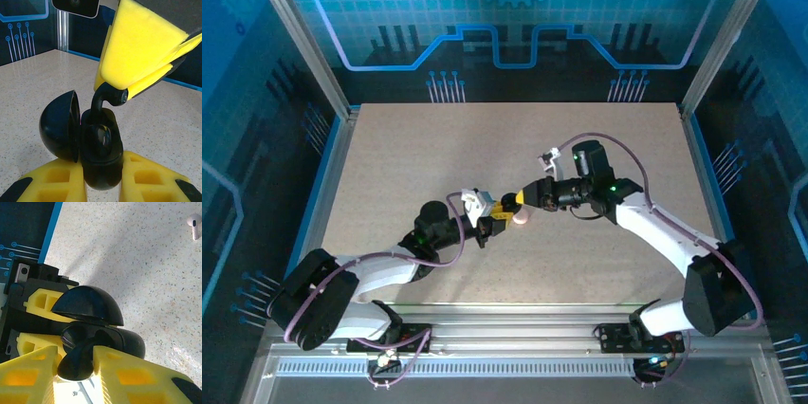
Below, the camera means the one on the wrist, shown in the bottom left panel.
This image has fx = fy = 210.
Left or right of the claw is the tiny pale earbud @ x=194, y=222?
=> right
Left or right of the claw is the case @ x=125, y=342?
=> right
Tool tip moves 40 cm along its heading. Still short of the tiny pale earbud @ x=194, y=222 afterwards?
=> no
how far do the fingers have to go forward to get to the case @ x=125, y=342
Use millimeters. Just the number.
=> 10
